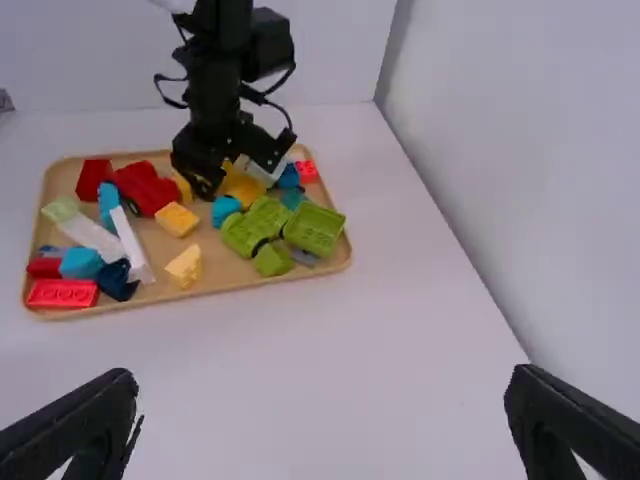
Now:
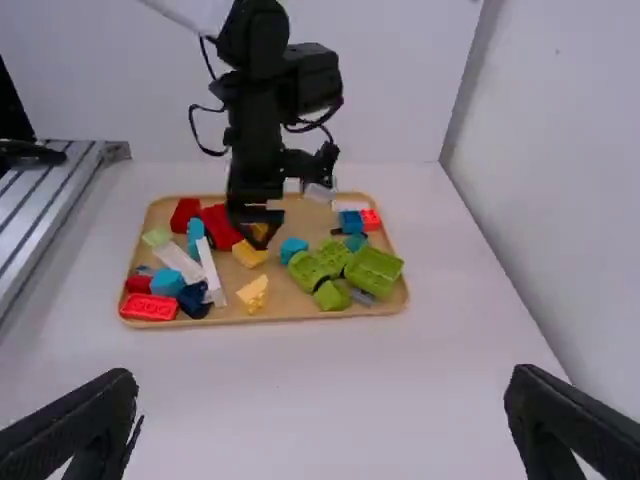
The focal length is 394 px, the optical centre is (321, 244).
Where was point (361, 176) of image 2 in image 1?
[293, 121]
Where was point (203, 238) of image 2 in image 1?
[118, 207]
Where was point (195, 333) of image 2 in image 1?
[121, 316]
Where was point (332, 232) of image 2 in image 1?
[267, 189]
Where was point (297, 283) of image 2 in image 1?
[233, 249]
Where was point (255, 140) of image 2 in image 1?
moved
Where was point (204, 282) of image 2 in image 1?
[125, 259]
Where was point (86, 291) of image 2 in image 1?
out of view
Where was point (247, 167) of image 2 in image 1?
moved
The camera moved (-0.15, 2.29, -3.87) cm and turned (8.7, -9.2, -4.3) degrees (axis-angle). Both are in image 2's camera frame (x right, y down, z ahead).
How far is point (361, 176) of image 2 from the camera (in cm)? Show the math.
Same point in image 1: (293, 121)
Lens distortion: small
Corrected for the turn = (293, 121) rotated by (-8.7, 9.2, 4.3) degrees = (363, 185)
Parallax in y = 185 − 176 = 9 px, too small to triangulate
Depth by eye ≈ 77.3 cm
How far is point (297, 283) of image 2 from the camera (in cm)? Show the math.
Same point in image 1: (233, 249)
Lens distortion: small
Corrected for the turn = (233, 249) rotated by (-8.7, 9.2, 4.3) degrees = (295, 304)
Parallax in y = 304 − 283 = 21 px
Pixels from centre = 304 − 244 = 60 px
Depth = (focal length × move down − pixels from centre × move ahead) / parallax = (394 × 2.29 − 60 × (-3.87)) / 21 = (902.26 − (-232.2)) / 21 = 1134.46 / 21 = 54.0 cm
